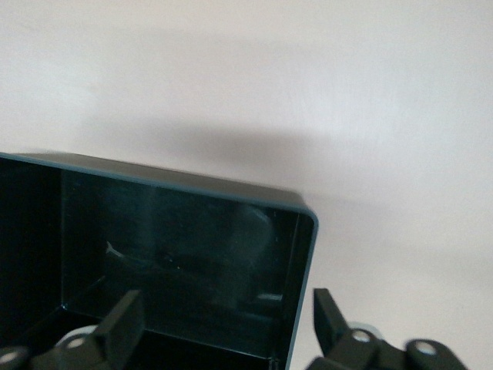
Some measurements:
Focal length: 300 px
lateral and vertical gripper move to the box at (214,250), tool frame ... left by 2.9 cm, then down by 4.4 cm
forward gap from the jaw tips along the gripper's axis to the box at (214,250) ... 20.3 cm
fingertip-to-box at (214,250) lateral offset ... left by 2.9 cm
